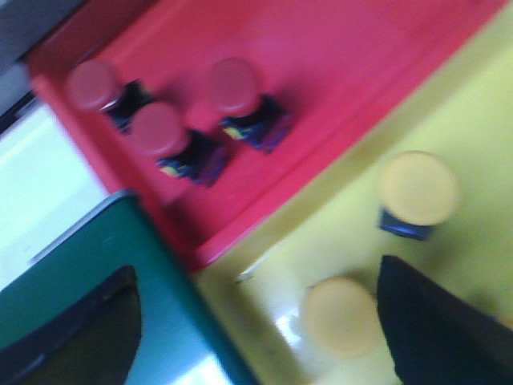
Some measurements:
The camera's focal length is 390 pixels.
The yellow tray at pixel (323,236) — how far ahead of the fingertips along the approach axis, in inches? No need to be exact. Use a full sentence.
Moving straight along its axis, the tool tip reaches the level of the yellow tray at pixel (323,236) after 6 in.

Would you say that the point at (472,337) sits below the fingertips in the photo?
Yes.

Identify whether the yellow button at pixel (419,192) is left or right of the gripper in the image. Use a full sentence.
To grasp the yellow button at pixel (419,192), the jaws have to slide right.

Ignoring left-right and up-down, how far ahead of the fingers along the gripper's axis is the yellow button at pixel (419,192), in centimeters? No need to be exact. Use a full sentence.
To be level with the yellow button at pixel (419,192), the gripper must still advance 8 cm.

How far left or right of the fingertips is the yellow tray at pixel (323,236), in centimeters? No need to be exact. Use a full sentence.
To line the gripper up with the yellow tray at pixel (323,236), it needs to move 5 cm right.

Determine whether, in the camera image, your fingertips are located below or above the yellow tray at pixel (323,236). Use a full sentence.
In the camera image, the fingertips are below the yellow tray at pixel (323,236).

